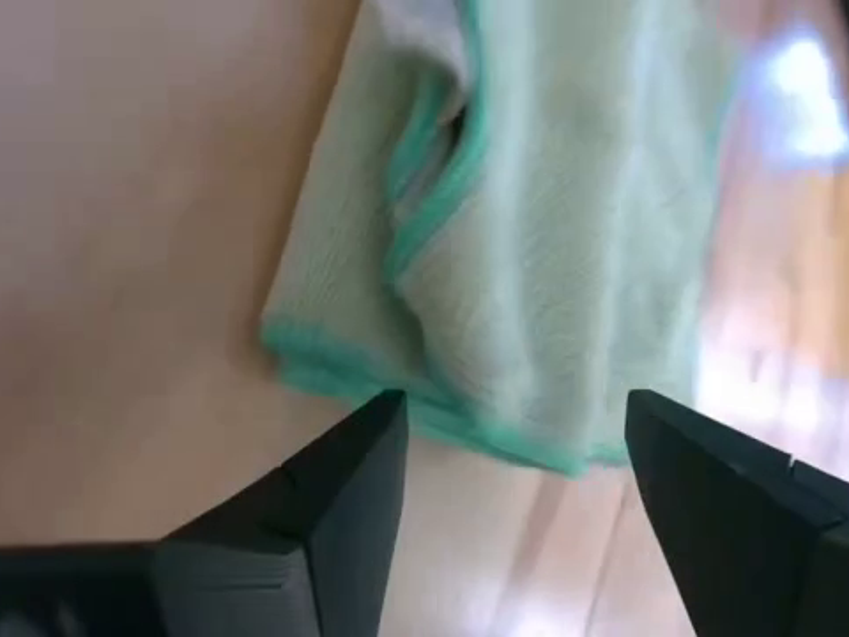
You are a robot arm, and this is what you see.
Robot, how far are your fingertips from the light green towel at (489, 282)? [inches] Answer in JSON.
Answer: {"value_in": 1.8}
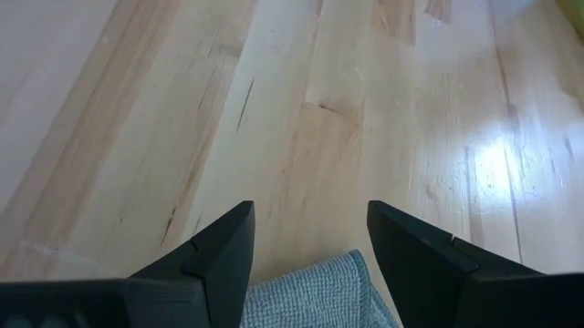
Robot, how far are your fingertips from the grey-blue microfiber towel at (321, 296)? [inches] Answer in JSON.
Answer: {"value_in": 2.3}
